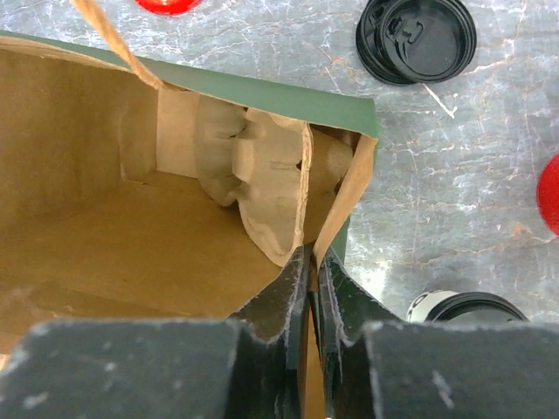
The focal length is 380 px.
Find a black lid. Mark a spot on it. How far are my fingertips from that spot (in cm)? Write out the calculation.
Where the fingertips would meet: at (313, 253), depth ≈ 15.0 cm
Black lid: at (470, 307), depth ≈ 26.9 cm
Forward = object depth - fingertip depth = 26.9 - 15.0 = 11.9 cm
Right of the fingertips ≈ 11.1 cm
Down from the fingertips ≈ 5.3 cm
Total distance = sqrt(forward^2 + right^2 + down^2) = sqrt(11.9^2 + 11.1^2 + 5.3^2) = 17.1 cm
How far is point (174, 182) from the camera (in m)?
0.359
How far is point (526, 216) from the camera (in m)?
0.387
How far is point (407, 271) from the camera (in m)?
0.388
